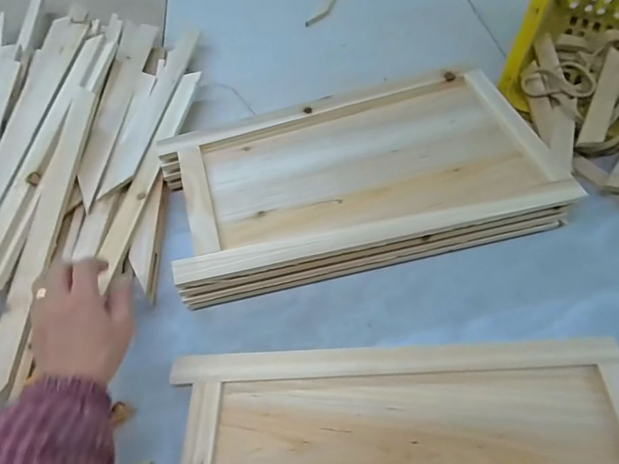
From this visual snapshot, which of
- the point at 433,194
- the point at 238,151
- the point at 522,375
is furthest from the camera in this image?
the point at 238,151

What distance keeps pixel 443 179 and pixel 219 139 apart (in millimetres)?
283

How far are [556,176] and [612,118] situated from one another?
0.544 ft

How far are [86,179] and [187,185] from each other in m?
0.142

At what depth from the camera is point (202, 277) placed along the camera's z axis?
15.56 inches

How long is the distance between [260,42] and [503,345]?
0.652 meters

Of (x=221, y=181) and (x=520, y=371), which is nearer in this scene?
(x=520, y=371)

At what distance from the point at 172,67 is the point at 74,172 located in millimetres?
265

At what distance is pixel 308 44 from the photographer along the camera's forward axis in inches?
28.73

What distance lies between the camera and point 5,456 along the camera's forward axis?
22.7 centimetres

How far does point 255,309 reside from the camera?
17.53 inches

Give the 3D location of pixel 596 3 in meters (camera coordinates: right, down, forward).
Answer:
(0.498, -0.398, 0.675)

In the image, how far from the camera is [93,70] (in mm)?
561

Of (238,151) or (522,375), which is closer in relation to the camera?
(522,375)

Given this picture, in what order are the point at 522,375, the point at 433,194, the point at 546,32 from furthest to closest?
1. the point at 546,32
2. the point at 433,194
3. the point at 522,375

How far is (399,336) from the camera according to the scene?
424 millimetres

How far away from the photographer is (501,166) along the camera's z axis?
0.463 metres

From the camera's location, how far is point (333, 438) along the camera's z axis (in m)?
0.365

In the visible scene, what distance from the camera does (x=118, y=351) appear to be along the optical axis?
1.064ft

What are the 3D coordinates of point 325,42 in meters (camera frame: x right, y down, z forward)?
(0.030, -0.356, 0.731)

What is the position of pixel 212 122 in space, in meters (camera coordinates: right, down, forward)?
(-0.150, -0.169, 0.601)

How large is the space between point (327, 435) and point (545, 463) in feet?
0.651

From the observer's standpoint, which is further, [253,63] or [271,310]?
[253,63]
